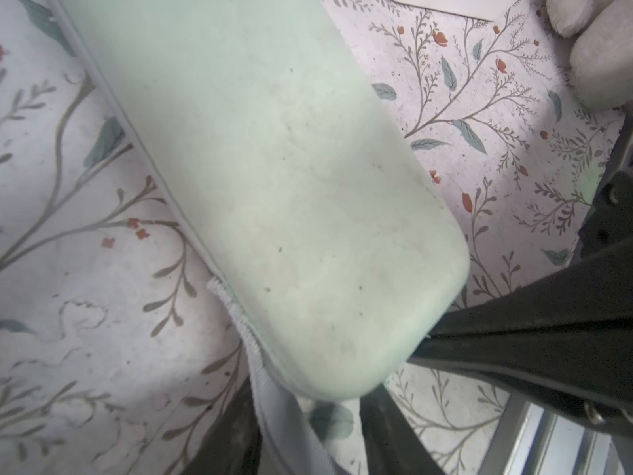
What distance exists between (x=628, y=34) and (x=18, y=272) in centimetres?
35.7

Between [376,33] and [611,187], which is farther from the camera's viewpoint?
[376,33]

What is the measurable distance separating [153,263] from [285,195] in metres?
0.05

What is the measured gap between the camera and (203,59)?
8.5cm

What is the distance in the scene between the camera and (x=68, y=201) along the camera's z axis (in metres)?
0.09

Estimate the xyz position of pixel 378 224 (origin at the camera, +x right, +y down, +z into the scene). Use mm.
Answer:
(21, -4, 89)

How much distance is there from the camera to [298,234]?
80 millimetres

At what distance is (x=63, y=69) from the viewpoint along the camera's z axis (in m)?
0.10

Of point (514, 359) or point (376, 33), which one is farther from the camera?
point (376, 33)

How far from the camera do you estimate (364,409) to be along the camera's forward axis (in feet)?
0.29

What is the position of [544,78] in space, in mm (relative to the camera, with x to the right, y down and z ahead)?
(184, -120, 211)

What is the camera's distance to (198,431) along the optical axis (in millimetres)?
86

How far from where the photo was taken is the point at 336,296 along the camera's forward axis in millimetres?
75

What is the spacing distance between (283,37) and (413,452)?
0.13 meters

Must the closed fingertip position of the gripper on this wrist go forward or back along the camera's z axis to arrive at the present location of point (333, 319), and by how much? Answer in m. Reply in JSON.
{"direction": "back", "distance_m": 0.023}

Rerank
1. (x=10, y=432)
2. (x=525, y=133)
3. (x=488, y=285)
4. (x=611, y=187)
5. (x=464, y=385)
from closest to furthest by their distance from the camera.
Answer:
(x=10, y=432)
(x=611, y=187)
(x=464, y=385)
(x=488, y=285)
(x=525, y=133)

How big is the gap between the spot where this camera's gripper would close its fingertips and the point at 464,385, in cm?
7.6

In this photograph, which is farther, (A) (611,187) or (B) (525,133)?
(B) (525,133)

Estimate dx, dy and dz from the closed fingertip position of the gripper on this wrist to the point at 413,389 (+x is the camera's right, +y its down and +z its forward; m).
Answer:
(0.041, 0.012, 0.019)

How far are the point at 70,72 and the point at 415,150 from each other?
0.512 feet

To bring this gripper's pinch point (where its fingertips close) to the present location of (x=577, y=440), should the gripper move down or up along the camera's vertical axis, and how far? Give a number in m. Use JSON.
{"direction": "down", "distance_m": 0.048}

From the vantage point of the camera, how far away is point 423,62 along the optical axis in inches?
6.63

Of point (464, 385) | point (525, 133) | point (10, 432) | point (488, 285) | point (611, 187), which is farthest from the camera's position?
point (525, 133)

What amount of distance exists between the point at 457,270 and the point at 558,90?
23.3 centimetres

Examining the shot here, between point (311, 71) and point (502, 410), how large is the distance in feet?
0.55

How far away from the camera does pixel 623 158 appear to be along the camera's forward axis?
8.50 inches

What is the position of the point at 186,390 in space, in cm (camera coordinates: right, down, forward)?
(-4.2, 4.7, 8.7)
